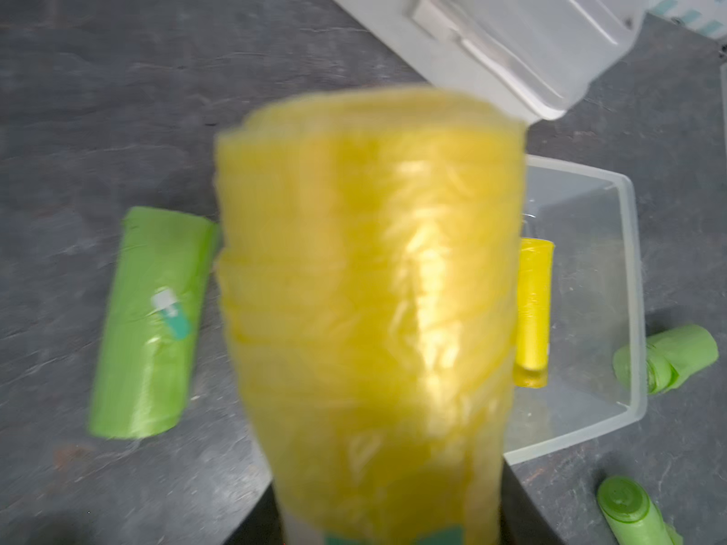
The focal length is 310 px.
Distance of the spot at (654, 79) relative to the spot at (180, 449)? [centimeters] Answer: About 67.3 centimeters.
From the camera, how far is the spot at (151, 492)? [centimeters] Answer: The spot at (151, 492) sits about 22.9 centimeters away.
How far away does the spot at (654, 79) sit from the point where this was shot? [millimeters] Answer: Maybe 386 millimeters.
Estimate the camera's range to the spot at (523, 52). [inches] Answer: 8.4 inches from the camera.
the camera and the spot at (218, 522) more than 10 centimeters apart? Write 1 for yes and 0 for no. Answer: 1
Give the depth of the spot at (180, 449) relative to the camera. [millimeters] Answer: Its depth is about 234 millimeters.
